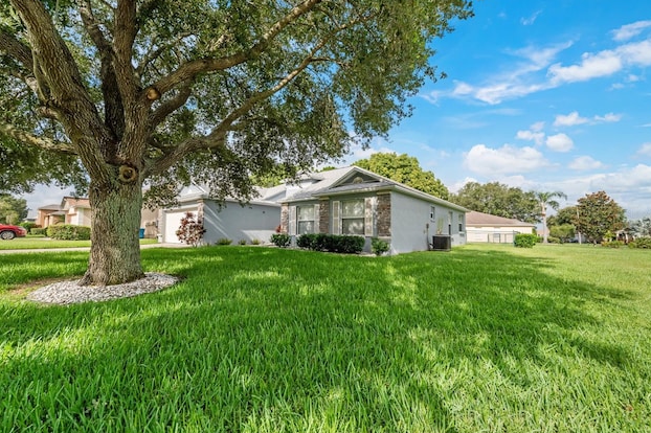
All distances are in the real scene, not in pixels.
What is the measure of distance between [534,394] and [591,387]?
1.41ft

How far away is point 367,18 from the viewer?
176 inches

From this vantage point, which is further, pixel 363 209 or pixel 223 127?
pixel 363 209

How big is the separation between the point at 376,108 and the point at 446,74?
189 centimetres

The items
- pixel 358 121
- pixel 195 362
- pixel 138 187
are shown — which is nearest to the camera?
pixel 195 362

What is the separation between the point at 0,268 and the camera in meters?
5.90

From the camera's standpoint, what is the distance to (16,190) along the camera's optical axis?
362 inches

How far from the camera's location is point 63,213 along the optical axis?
112ft

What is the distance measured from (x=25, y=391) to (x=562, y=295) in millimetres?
6089

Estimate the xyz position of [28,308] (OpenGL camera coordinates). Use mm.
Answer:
(-3556, -1097, -3330)

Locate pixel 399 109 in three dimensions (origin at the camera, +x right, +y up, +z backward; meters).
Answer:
(1.95, 2.82, -7.12)

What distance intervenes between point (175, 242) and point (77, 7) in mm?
15202

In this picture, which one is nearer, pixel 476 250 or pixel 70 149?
pixel 70 149

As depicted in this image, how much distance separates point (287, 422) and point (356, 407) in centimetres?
38

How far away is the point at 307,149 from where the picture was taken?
8327 millimetres

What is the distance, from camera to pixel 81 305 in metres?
3.45

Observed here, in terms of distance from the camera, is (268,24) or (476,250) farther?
(476,250)

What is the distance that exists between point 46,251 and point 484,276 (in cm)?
1532

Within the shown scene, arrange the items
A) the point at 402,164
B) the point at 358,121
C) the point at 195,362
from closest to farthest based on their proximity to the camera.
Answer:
the point at 195,362 → the point at 358,121 → the point at 402,164

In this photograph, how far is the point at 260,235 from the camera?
1854 cm

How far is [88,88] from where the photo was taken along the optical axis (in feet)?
22.2

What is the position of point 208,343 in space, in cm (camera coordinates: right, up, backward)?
(-96, -104, -226)

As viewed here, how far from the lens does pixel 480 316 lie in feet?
10.2
